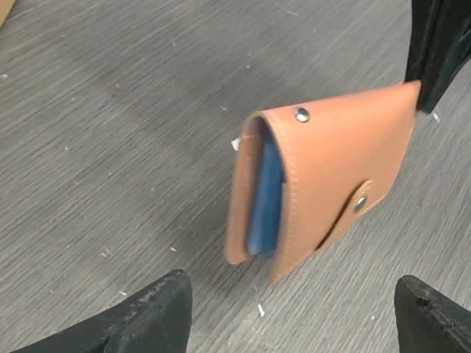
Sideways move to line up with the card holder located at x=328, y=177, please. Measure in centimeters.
Right: 1.4 cm
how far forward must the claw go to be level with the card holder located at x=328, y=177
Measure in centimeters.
About 5.1 cm
